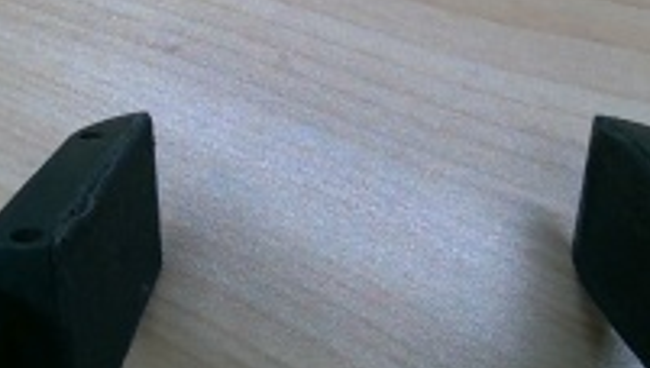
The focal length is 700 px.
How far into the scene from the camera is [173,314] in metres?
0.103

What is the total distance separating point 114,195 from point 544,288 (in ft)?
0.211

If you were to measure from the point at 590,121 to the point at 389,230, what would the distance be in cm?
4.0

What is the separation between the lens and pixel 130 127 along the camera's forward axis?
85mm

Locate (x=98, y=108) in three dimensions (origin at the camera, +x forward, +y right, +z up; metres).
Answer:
(0.117, -0.038, 0.013)

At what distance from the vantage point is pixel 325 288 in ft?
0.344

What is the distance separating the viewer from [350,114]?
11.7cm

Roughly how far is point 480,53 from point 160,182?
0.059 m

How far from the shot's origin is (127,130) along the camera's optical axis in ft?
0.277

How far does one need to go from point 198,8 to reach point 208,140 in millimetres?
28

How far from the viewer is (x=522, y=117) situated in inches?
4.64

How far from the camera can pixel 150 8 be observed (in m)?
0.126

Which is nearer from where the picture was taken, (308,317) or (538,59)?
(308,317)

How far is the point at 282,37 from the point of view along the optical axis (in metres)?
0.124

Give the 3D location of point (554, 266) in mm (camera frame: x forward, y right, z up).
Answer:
(107, 34, -12)

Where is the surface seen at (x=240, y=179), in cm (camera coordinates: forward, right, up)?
(11.2, -1.3, 0.1)

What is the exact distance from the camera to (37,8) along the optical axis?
4.95 inches

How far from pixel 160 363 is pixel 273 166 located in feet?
0.113

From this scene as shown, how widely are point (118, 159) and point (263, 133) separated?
4.0 cm
